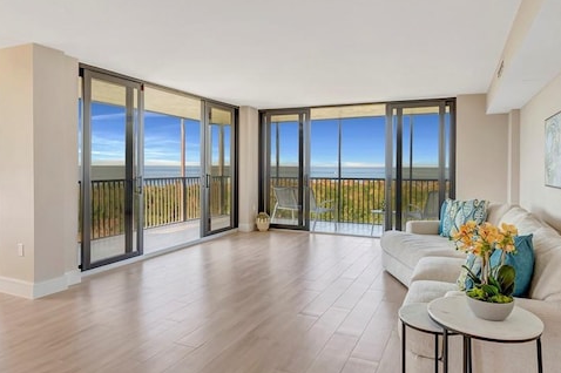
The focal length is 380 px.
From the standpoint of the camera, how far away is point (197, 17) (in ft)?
9.35

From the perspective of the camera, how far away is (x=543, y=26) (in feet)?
7.15

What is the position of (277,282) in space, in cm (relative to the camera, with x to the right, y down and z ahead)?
(-3, 105, 427)

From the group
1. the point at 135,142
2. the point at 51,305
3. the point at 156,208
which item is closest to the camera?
the point at 51,305

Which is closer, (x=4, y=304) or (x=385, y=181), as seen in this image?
(x=4, y=304)

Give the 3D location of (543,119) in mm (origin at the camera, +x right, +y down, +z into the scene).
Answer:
(2718, -701, 3906)

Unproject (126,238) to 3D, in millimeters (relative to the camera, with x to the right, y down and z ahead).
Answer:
(-2009, 673, 4973)

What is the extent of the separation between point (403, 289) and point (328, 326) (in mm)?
1308

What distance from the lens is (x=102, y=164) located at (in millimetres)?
4623

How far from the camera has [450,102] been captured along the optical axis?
613 centimetres

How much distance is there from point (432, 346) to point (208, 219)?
504cm

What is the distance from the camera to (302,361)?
99.9 inches

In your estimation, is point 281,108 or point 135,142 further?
point 281,108

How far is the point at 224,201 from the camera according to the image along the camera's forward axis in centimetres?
720

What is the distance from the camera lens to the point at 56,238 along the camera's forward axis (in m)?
3.91

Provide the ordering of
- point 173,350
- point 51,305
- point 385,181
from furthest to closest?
point 385,181, point 51,305, point 173,350

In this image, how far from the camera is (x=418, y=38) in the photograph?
10.9ft

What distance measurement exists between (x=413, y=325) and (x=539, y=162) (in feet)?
10.5

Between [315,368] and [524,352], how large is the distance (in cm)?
116

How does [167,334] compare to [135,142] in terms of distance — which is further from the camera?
[135,142]

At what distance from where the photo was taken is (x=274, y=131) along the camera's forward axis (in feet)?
24.9

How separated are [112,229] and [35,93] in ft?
6.19

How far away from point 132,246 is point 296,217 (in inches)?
133
